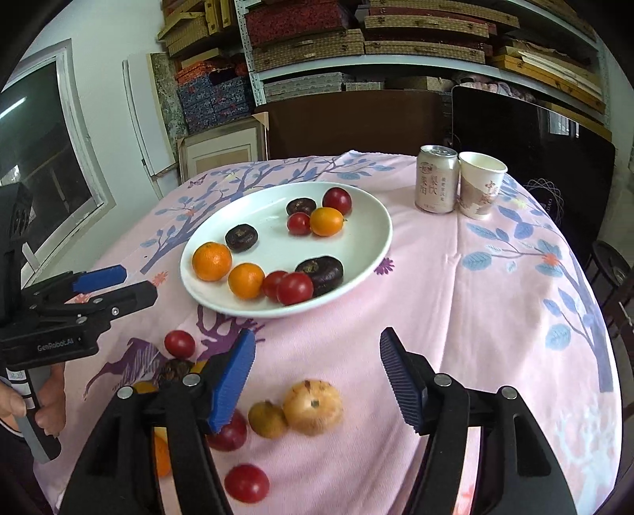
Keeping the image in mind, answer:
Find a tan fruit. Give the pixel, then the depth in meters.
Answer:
(313, 406), 0.136 meters

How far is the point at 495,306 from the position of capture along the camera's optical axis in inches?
7.33

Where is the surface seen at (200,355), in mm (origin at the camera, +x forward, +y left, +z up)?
(203, 112, -82)

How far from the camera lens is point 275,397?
16.9 centimetres

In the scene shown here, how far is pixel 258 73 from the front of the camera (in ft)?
2.912

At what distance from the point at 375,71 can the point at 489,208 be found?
40.31 inches

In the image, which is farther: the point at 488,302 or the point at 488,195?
the point at 488,195

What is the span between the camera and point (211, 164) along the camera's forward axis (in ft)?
3.921

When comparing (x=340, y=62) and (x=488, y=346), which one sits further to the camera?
(x=340, y=62)

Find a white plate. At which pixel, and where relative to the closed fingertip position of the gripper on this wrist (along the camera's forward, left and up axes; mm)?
[373, 237], offset (139, -60, 73)

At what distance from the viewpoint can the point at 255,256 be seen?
29.3 centimetres

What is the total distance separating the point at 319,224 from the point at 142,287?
203 millimetres

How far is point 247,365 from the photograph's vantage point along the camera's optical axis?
104 mm

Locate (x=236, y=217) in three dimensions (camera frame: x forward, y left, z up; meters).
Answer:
(0.351, 0.125, 0.080)

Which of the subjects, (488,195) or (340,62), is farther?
(340,62)

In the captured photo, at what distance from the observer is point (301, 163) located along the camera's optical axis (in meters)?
0.506

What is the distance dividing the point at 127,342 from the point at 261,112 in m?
1.182

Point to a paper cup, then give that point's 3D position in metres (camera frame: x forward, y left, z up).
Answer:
(480, 184), at (0.252, -0.210, 0.112)

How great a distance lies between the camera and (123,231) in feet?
3.413

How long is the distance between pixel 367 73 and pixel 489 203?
1032 mm

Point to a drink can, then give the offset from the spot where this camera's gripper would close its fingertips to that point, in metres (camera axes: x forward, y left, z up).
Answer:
(436, 178), offset (0.152, -0.156, 0.158)
